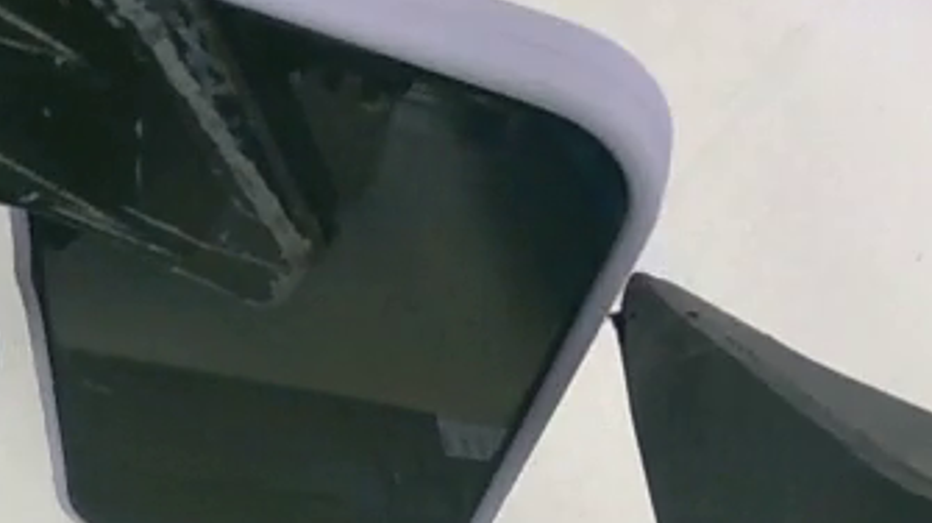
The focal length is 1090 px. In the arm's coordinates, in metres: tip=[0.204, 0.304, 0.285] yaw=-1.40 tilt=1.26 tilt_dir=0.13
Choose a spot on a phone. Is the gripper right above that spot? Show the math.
Phone: at (307, 454)
Spot straight below the gripper: (304, 303)
Error right in the picture: about 0.002 m
Error up in the picture: about -0.018 m
Picture right, in the arm's axes = (cos(yaw), sin(yaw)) = (cos(-1.40), sin(-1.40)) = (0.170, -0.985)
Picture up, in the arm's axes = (-sin(yaw), cos(yaw)) = (0.985, 0.170)
Move = error right * picture right + error up * picture up = 0.002 * (0.170, -0.985) + (-0.018) * (0.985, 0.170) = (-0.017, -0.005) m
New position = tip + move = (0.204, 0.304) + (-0.017, -0.005) = (0.187, 0.299) m
Length of the move = sqrt((-0.017)^2 + (-0.005)^2) = 0.018 m
Lined up (within 0.02 m)? 0.018 < 0.02, so yes
